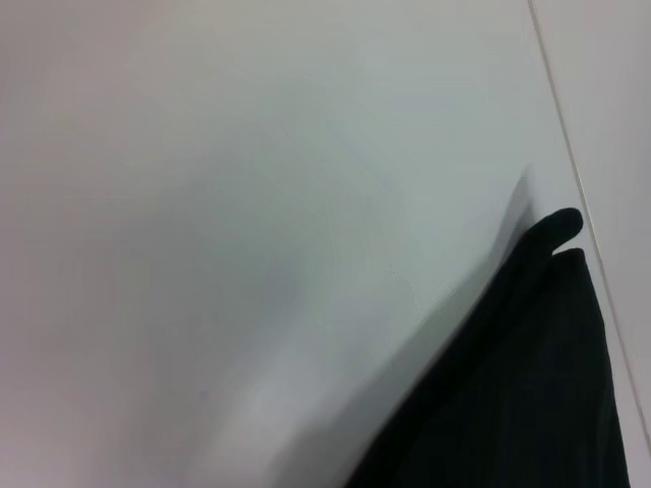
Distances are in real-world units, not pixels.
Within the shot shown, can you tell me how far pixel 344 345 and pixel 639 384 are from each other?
35.1 centimetres

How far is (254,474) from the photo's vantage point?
166mm

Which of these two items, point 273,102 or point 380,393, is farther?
point 380,393

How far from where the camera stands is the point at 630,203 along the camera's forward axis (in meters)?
0.44

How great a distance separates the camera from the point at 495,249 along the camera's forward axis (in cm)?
27.7

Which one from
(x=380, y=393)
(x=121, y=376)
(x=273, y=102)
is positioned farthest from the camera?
(x=380, y=393)

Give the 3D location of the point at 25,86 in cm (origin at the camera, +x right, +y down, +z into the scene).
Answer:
(-5.7, -3.1, 12.1)

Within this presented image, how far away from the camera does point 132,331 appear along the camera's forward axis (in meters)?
0.14

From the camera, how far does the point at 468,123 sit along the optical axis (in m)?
0.26

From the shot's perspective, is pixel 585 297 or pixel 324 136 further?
pixel 585 297

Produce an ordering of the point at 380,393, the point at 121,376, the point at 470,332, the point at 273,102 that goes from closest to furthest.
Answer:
the point at 121,376 → the point at 273,102 → the point at 380,393 → the point at 470,332

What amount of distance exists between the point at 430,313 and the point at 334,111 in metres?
0.09

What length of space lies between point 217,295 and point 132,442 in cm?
3.9

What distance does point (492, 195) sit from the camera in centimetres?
27.5

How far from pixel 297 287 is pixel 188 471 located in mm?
57

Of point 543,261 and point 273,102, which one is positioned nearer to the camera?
point 273,102

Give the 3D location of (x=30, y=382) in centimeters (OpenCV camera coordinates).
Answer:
(-5.6, 2.6, 12.2)

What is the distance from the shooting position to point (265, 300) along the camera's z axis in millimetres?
170

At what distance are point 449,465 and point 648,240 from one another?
13.47 inches

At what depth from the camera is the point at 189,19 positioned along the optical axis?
0.15m

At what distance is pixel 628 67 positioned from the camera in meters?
0.44

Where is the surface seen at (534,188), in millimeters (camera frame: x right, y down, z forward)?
(107, -29, 310)
